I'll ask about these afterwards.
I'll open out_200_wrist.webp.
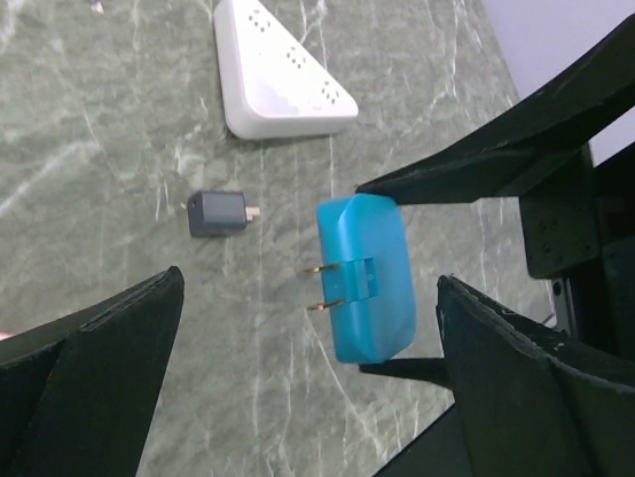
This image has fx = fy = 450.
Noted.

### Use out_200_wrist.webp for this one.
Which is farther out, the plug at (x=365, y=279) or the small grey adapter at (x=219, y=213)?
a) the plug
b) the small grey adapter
b

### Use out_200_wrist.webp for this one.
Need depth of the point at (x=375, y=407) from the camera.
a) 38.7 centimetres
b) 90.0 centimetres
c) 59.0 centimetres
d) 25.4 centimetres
a

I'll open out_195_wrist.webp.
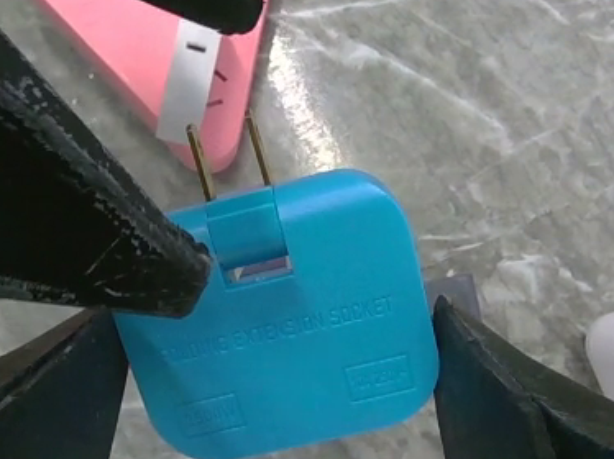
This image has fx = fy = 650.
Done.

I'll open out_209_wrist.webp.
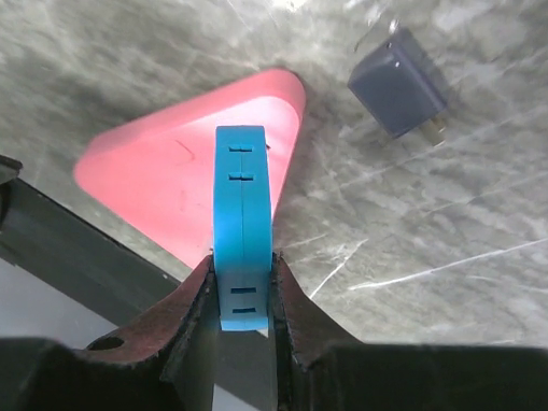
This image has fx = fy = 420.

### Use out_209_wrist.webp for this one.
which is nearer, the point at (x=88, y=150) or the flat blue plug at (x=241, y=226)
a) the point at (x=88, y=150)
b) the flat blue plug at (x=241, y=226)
b

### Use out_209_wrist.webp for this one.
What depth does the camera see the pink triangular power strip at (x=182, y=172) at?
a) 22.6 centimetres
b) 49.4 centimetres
a

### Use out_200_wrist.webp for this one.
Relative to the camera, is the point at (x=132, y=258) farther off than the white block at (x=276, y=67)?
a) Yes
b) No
b

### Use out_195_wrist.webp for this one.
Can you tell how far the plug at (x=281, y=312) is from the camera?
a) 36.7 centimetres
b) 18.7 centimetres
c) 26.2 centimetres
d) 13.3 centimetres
d

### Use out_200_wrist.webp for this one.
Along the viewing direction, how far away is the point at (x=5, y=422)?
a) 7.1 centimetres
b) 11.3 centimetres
a

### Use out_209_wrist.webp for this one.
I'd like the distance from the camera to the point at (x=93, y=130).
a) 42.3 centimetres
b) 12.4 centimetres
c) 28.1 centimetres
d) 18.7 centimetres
c

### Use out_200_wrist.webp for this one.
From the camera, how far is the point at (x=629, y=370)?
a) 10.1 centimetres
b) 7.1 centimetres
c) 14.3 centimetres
b

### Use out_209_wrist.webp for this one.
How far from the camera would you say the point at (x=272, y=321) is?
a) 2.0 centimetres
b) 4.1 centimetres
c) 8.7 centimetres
c

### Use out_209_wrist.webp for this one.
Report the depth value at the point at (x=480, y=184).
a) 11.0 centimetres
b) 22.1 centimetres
b

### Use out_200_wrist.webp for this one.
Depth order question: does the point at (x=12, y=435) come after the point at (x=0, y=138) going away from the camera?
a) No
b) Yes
a

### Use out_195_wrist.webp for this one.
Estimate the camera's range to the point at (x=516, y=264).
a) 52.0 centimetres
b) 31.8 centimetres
b

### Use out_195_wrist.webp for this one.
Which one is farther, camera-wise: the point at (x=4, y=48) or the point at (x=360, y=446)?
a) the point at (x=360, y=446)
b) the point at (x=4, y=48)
a

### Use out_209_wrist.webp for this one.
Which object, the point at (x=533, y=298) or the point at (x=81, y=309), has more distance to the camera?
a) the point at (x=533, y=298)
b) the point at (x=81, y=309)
b

